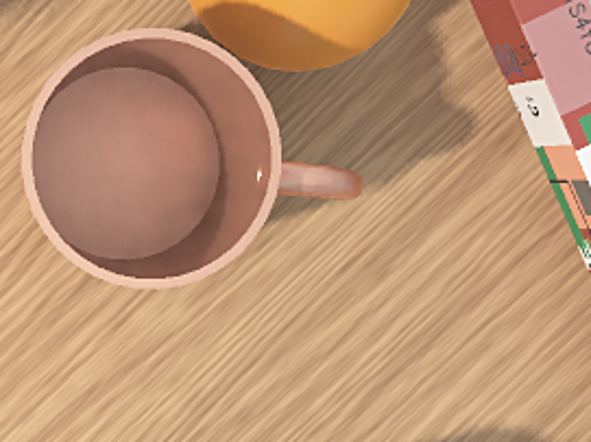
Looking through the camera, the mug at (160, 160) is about 51.1 cm away.
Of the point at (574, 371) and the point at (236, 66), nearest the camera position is the point at (236, 66).
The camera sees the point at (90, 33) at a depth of 50.8 cm.
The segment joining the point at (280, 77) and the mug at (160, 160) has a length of 5.6 cm.
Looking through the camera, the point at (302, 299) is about 52.7 cm away.
